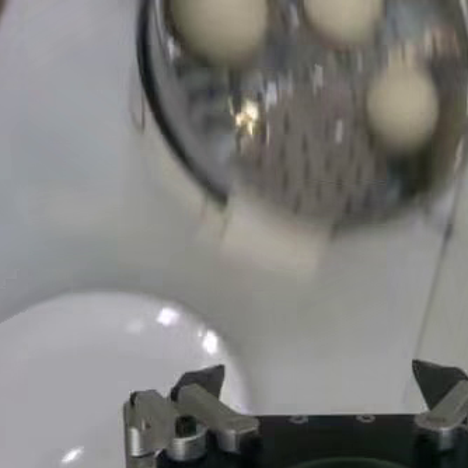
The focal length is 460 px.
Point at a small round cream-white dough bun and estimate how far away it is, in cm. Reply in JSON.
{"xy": [220, 25], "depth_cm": 34.9}
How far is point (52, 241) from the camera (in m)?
0.46
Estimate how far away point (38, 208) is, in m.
0.45
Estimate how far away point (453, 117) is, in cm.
41.8
